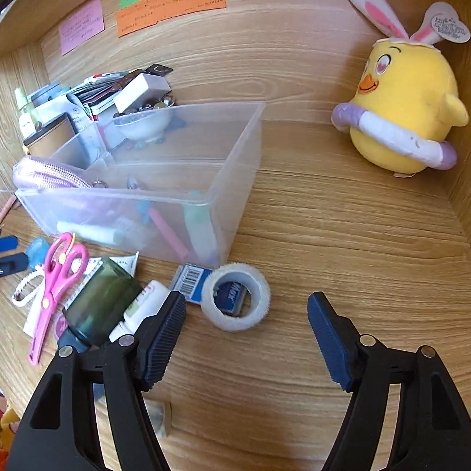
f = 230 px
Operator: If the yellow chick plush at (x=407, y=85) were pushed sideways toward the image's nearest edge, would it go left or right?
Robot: right
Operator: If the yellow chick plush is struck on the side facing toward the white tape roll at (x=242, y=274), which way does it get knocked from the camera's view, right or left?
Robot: right
